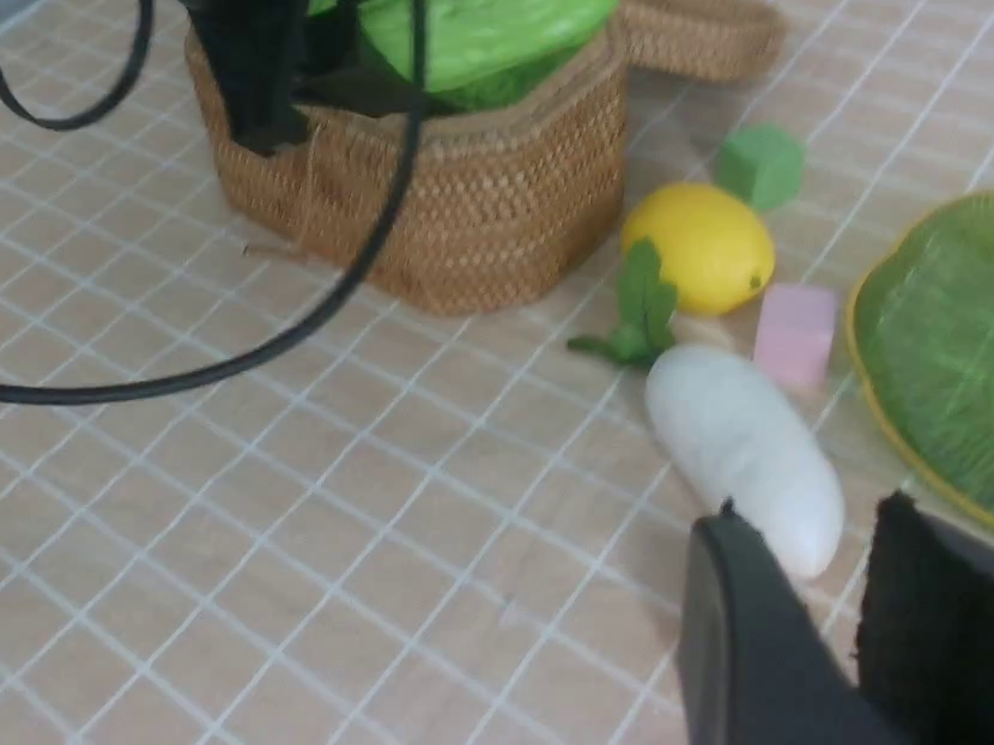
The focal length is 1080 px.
Input: If this photo were rotated a quarter turn clockwise, which part would the lemon end up in, top or bottom? Return JSON.
Output: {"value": "bottom"}
Input: Would shoving the lemon leftward bring it closer to the middle of the picture? Return JSON.
Output: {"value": "yes"}
